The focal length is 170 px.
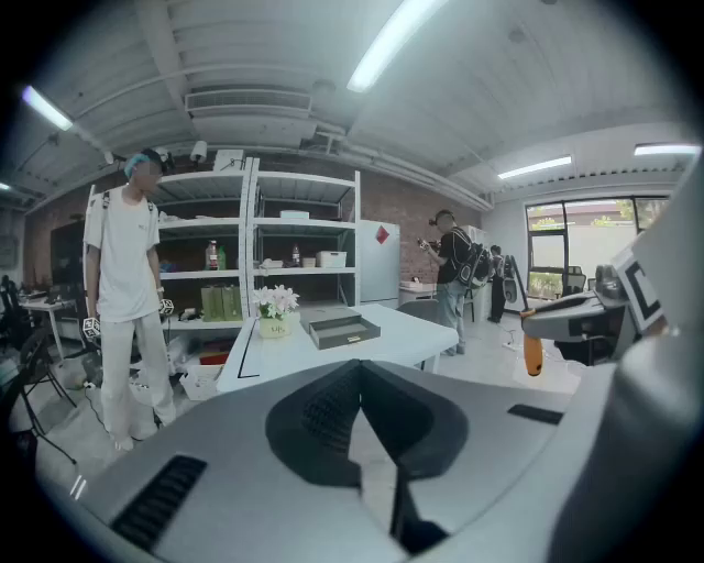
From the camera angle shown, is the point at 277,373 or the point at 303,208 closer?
the point at 277,373

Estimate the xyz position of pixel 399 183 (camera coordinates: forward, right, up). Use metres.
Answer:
(2.508, 0.766, 1.659)

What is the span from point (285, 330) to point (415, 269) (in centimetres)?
253.2

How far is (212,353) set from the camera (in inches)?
47.45

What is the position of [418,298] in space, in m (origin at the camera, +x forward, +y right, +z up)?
(2.141, 0.863, -0.231)

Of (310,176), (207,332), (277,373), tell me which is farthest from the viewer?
(207,332)

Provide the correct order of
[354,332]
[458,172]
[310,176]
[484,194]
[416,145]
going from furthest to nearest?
[484,194] → [458,172] → [416,145] → [310,176] → [354,332]

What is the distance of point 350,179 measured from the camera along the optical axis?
7.097 ft

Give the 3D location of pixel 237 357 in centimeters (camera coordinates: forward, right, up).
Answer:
(41.0, -35.0, -22.9)

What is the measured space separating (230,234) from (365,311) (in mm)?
1733

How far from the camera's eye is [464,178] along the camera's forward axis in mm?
2771

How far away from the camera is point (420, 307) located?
1127mm

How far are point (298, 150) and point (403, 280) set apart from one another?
238.6cm

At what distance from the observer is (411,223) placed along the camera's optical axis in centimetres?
264.5

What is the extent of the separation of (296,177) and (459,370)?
2.40 metres

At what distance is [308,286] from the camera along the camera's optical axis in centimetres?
202.3

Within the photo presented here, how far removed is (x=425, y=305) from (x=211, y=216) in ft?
7.82

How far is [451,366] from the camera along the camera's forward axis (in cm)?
147.6

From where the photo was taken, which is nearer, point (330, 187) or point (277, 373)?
point (277, 373)

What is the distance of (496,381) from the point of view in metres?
1.12

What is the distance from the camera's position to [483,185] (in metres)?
2.88

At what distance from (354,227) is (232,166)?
126.2 centimetres
